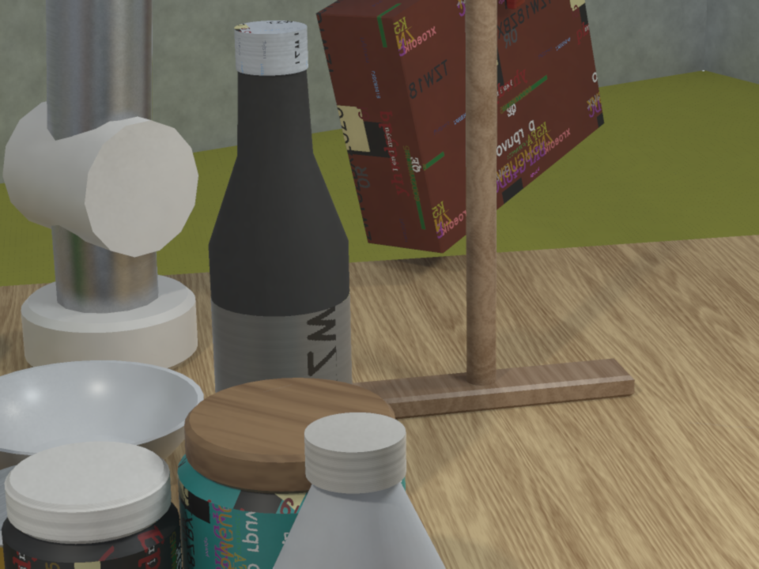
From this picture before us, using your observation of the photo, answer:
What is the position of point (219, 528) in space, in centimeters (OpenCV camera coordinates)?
(-5.7, 8.7, 66.0)

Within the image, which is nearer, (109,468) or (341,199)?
(109,468)

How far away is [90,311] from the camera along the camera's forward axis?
40.33 inches

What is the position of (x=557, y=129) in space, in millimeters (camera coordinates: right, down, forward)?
(120, -105, 1251)

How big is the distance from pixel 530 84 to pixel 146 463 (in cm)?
60.9

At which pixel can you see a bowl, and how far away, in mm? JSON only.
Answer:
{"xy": [93, 407], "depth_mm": 950}

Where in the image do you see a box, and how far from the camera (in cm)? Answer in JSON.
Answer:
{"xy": [424, 106], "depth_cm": 112.9}

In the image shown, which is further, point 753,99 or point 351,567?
point 753,99

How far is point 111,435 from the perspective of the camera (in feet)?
3.081

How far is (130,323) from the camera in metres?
1.011

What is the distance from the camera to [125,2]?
98.0cm

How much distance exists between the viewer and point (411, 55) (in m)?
1.113

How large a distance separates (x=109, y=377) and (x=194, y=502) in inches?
11.75

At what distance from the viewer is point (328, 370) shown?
0.790m

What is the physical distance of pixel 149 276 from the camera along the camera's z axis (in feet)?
3.392

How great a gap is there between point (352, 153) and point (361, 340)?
0.147m

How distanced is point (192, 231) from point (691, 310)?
2962 millimetres

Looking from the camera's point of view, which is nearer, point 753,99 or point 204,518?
point 204,518

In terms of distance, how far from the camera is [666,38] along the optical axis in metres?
5.372
